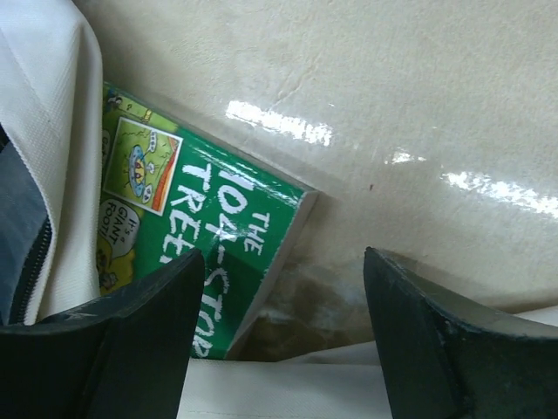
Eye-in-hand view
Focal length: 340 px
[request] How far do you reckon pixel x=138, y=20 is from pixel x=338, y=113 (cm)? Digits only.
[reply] 12.7
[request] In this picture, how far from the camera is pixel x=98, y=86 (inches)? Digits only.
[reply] 6.4
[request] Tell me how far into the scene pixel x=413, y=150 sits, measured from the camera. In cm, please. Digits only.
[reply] 15.0
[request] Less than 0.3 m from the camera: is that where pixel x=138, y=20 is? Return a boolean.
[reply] True
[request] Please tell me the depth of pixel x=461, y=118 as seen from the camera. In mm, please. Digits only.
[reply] 143
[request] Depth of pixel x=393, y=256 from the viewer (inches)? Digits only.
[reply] 6.1
